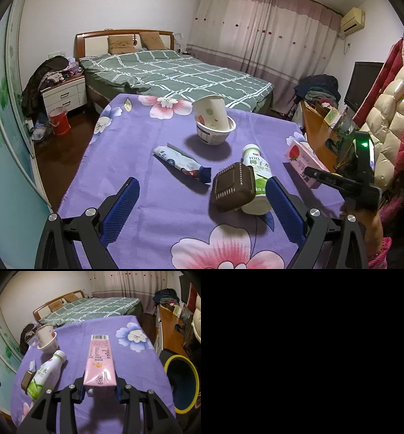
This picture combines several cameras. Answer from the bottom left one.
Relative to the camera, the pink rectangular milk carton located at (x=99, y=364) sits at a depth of 10 cm.
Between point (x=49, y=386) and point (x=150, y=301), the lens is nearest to point (x=49, y=386).
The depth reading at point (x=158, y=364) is 15 cm.
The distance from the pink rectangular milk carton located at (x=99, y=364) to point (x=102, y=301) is 189 cm.
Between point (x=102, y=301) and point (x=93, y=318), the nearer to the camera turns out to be point (x=93, y=318).
